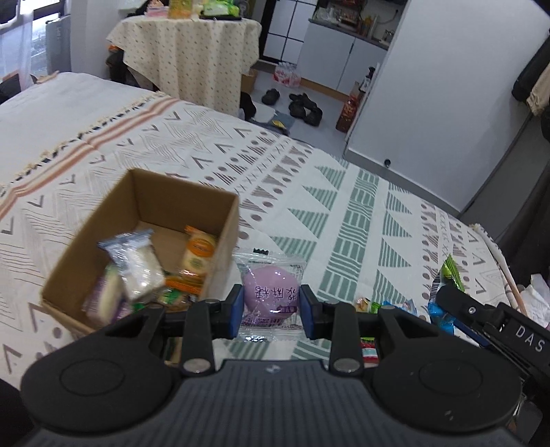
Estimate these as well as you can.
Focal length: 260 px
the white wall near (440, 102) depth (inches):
42.0
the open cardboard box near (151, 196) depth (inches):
12.2
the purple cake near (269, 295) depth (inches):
5.4
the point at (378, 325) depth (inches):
3.5
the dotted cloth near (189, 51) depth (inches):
25.9
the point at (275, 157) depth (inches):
22.0
